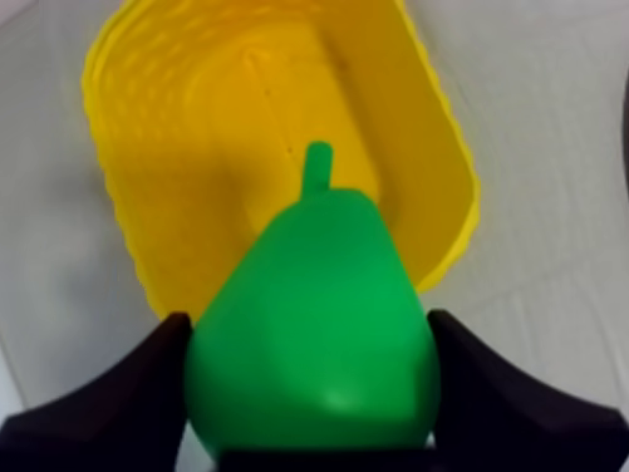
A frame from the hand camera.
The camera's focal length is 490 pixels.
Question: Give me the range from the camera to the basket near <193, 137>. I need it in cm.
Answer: 34.6

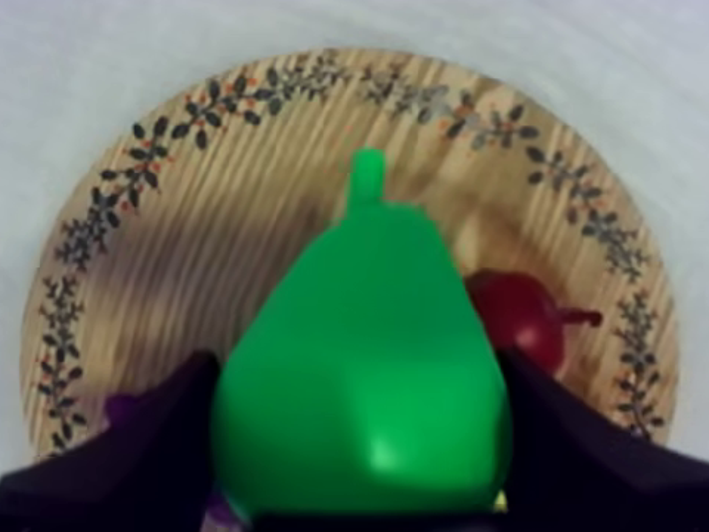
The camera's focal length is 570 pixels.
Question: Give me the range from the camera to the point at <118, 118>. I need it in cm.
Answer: 25.1

